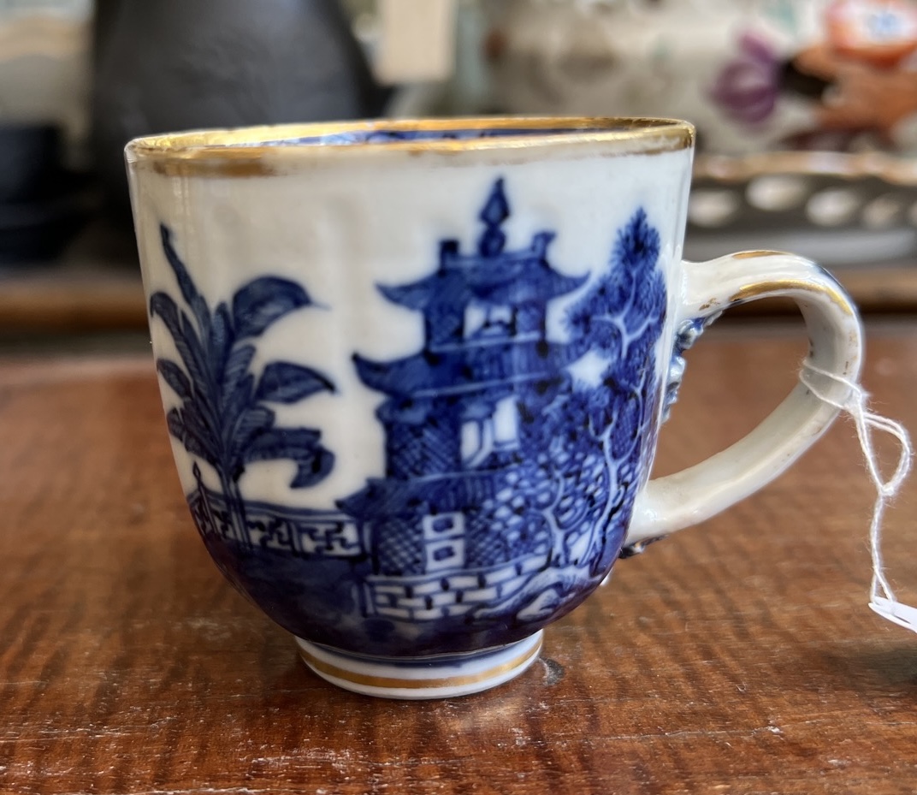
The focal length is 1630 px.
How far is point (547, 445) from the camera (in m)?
0.183
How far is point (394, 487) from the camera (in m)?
0.182
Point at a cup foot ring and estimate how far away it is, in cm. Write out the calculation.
Pixel: (421, 670)
Edges: (315, 672), (536, 657)
Size in the image = sqrt((536 - 315)**2 + (672 - 657)**2) = 222 px
Physical size ~ 2.7 cm
Depth = focal length * physical size / size in the image = 1630 * 2.7 / 222 = 19.8 cm
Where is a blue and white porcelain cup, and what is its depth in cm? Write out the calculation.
Pixel: (446, 371)
Edges: (160, 371), (853, 376)
Size in the image = sqrt((853 - 160)**2 + (376 - 371)**2) = 693 px
Physical size ~ 7.8 cm
Depth = focal length * physical size / size in the image = 1630 * 7.8 / 693 = 18.3 cm
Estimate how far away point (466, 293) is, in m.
0.175
